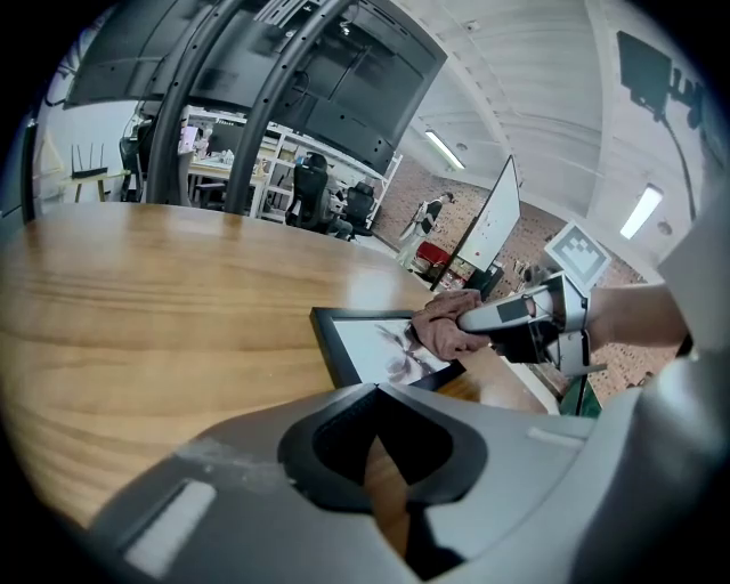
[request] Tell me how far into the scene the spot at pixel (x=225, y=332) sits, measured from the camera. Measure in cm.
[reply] 11.0 centimetres.
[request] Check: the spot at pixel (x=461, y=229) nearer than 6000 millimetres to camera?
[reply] Yes.
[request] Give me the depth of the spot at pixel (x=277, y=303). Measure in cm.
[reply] 16.4 centimetres.
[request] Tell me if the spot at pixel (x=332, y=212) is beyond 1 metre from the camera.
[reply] Yes.
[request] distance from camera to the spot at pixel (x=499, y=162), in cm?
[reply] 210.8 centimetres.
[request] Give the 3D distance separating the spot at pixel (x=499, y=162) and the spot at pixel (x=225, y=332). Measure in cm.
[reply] 391.4 centimetres.
